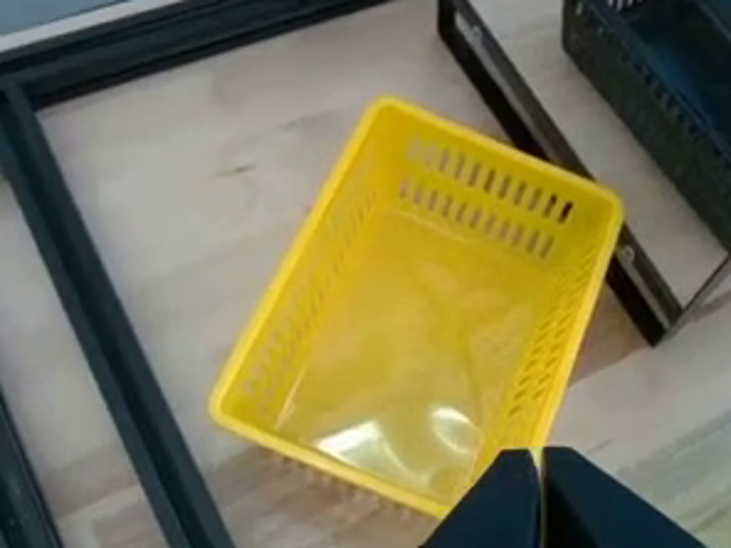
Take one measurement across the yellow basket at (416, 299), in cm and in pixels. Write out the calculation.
Physical size ≈ 11.3 cm
Edge pixels: (288, 254), (569, 376)
Size in the image = √((569 − 288)² + (376 − 254)²) = 306 px
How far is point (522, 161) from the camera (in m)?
0.331
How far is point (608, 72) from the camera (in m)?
0.348
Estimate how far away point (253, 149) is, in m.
0.376
